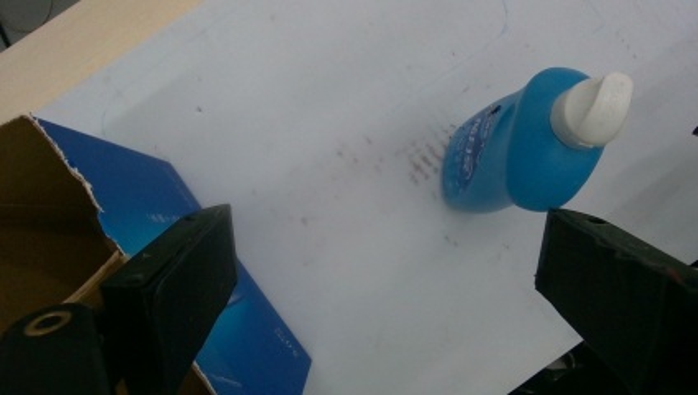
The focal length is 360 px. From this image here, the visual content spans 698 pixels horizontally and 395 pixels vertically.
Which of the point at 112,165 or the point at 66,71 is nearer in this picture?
the point at 112,165

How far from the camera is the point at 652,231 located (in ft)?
1.178

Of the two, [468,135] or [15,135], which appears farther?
[468,135]

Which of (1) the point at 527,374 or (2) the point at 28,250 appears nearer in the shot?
(2) the point at 28,250

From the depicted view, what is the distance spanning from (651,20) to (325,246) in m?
0.405

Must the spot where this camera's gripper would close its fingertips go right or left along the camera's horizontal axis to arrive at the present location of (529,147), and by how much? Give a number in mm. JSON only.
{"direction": "right", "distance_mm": 89}

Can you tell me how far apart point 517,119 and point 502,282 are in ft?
0.689

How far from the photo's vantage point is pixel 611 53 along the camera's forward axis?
1.191ft

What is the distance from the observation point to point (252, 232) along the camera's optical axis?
1.179 ft

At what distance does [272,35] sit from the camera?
36.4 centimetres

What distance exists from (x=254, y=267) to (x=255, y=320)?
68 millimetres

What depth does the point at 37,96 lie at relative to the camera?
0.375m

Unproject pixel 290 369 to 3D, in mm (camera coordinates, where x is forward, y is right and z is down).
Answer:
(298, -49, 144)

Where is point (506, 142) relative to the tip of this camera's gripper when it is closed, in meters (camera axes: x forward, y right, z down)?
(0.097, 0.083, -0.040)

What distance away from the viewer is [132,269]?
6.6 cm

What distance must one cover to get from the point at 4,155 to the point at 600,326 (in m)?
0.299

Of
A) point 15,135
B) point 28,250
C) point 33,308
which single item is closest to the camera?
point 15,135

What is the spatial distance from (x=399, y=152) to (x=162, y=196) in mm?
219

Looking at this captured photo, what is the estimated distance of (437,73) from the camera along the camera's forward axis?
36.2 cm

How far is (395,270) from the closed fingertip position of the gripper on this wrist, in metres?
0.255

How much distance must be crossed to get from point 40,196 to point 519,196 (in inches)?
13.44

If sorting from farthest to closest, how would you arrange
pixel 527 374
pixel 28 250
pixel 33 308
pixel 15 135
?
pixel 527 374
pixel 28 250
pixel 33 308
pixel 15 135

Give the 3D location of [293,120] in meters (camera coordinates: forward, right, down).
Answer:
(0.362, -0.056, -0.078)

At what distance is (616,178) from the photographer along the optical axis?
360 millimetres

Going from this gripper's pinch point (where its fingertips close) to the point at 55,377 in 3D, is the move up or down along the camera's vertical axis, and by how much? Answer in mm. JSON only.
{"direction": "down", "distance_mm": 17}

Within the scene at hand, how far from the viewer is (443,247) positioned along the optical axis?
358 mm

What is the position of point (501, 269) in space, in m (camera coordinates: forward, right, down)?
(0.357, 0.152, 0.071)
